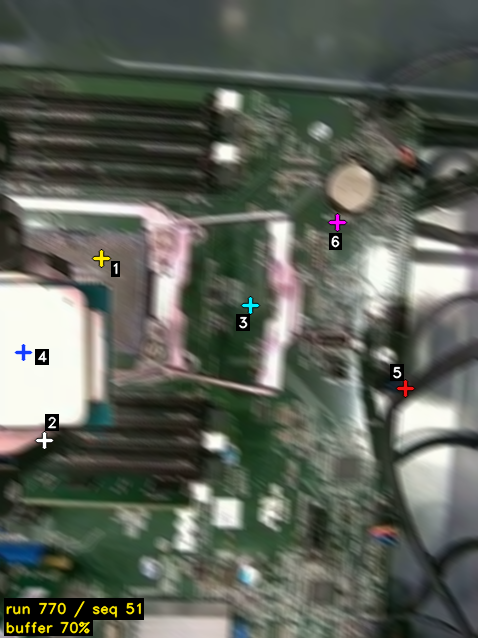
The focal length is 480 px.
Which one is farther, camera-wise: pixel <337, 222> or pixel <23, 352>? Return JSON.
{"estimate": "pixel <337, 222>"}
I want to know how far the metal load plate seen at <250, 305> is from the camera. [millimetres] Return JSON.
{"estimate_mm": 210}
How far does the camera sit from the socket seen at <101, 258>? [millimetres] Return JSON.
{"estimate_mm": 204}
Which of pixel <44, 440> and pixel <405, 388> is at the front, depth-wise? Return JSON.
{"estimate": "pixel <44, 440>"}
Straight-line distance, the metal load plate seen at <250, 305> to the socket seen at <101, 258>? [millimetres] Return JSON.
{"estimate_mm": 66}
